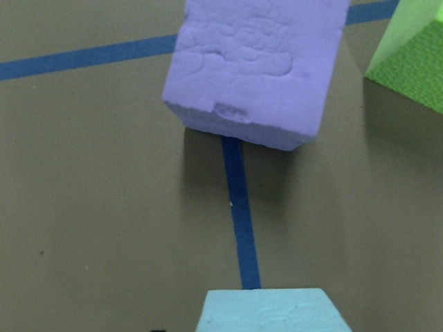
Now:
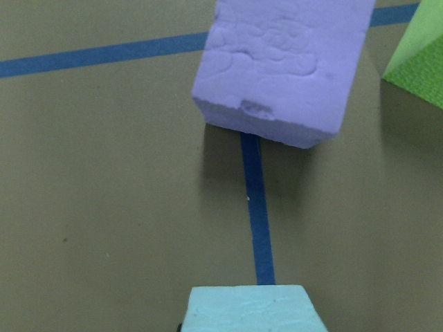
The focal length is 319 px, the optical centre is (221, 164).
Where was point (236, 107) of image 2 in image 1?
[209, 110]
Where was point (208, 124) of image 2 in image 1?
[187, 128]
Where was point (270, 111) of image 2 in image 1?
[245, 114]
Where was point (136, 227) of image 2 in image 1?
[116, 238]
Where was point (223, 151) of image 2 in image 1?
[204, 155]
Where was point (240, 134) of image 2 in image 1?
[221, 137]
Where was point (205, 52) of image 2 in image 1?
[175, 54]
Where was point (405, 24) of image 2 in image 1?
[387, 20]
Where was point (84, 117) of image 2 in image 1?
[59, 124]
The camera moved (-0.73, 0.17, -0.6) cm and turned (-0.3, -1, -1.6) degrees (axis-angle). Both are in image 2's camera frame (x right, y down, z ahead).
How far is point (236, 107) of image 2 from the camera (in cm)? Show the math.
Same point in image 1: (209, 110)
Lens distortion: small
With the camera's turn undone = (209, 110) rotated by (0.3, 1, 1.6) degrees = (216, 108)
Shift in x = 216 - 236 = -20 px
Pixels from centre = 216 - 221 = -5 px
Depth = (focal length × move right - pixels from centre × move ahead) / shift = (319 × (-0.73) - (-5) × (-0.6)) / (-20) = (-232.87 - 3) / (-20) = -235.87 / (-20) = 11.8 cm
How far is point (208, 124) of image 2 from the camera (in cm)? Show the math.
Same point in image 1: (187, 128)
Lens distortion: small
With the camera's turn undone = (187, 128) rotated by (0.3, 1, 1.6) degrees = (194, 126)
Shift in x = 194 - 208 = -14 px
Pixels from centre = 194 - 221 = -27 px
Depth = (focal length × move right - pixels from centre × move ahead) / shift = (319 × (-0.73) - (-27) × (-0.6)) / (-14) = (-232.87 - 16.2) / (-14) = -249.07 / (-14) = 17.8 cm
